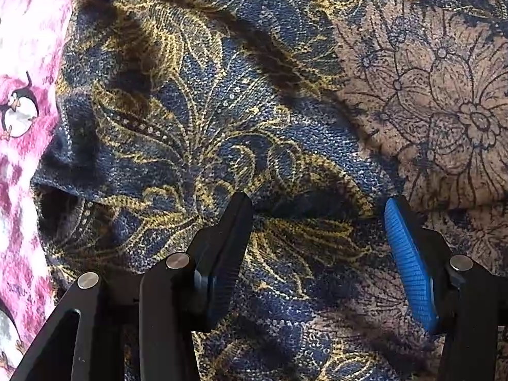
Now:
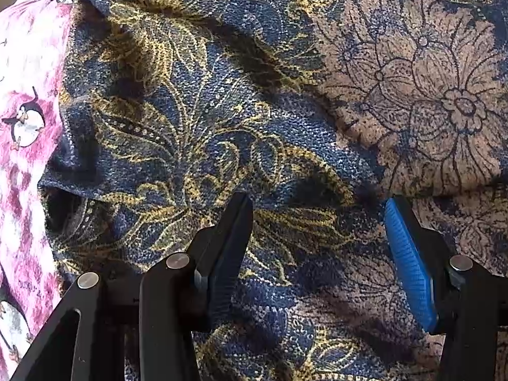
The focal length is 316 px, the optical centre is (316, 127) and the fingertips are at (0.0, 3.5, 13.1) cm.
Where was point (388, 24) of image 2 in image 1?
[408, 33]
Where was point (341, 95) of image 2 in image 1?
[360, 103]
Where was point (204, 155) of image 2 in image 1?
[217, 158]
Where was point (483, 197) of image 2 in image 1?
[493, 211]
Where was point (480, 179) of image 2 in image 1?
[493, 195]
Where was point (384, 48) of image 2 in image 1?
[403, 57]
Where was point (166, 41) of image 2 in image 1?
[177, 32]
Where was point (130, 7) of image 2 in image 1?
out of view
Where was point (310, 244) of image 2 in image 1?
[327, 256]
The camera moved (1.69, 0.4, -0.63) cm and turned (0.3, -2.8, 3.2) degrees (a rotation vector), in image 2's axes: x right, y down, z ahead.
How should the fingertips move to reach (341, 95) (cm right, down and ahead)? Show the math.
Match in image 1: (360, 103)
Lens distortion: small
Corrected for the turn = (360, 103) rotated by (-0.3, 2.8, -3.2) degrees = (374, 102)
Shift in x = 374 - 341 = 33 px
Pixels from centre = 374 - 316 = 58 px
Depth = (focal length * move right - pixels from centre * move ahead) / shift = (316 * 1.69 - 58 * (-0.63)) / 33 = (534.04 - (-36.54)) / 33 = 570.58 / 33 = 17.3 cm
Right of the camera = (x - centre x) * depth / focal length = (341 - 316) * 17.3 / 316 = 1.4 cm
Down from the camera = (y - centre y) * depth / focal length = (95 - 127) * 17.3 / 316 = -1.8 cm
Offset = (right, down, depth) - fingertips = (1.4, -1.8, 17.3) - (0.0, 3.5, 13.1) = (1.4, -5.3, 4.2) cm
Between the fingers? no
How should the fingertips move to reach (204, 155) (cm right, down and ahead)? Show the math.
Match in image 1: (217, 158)
Lens distortion: small
Corrected for the turn = (217, 158) rotated by (-0.3, 2.8, -3.2) degrees = (236, 164)
Shift in x = 236 - 204 = 32 px
Pixels from centre = 236 - 316 = -80 px
Depth = (focal length * move right - pixels from centre * move ahead) / shift = (316 * 1.69 - (-80) * (-0.63)) / 32 = (534.04 - 50.4) / 32 = 483.64 / 32 = 15.1 cm
Right of the camera: about -5.6 cm
Down from the camera: about 1.4 cm
Offset = (right, down, depth) - fingertips = (-5.6, 1.4, 15.1) - (0.0, 3.5, 13.1) = (-5.6, -2.1, 2.0) cm
Between the fingers? no
